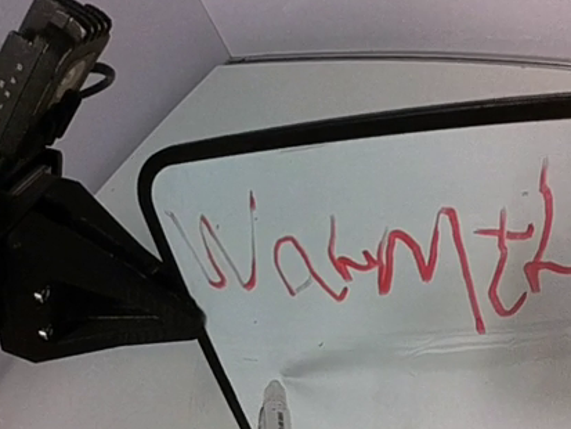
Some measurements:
### How far apart are the point at (438, 93) and the point at (357, 92) in real space, point to point (cm)? No need to be exact. Answer in JSON.
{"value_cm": 10}

### Given the point at (118, 159) and the point at (246, 299), return the one farther from the camera. Answer in JSON.
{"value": "point at (118, 159)"}

### Give the depth of the point at (223, 22) relative to the camera. [cm] No need to be exact. Answer in JSON.
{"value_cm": 73}

### For this image, determine the depth of the point at (531, 72). [cm] No need to be exact. Answer in JSON.
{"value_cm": 44}

### How much further from the lens than the point at (224, 266) is the point at (438, 93) (cm)? No need to be exact. Answer in JSON.
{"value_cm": 30}

### From the viewpoint of this shot, is the point at (357, 92) under 20 cm away? Answer in JSON.
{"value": false}

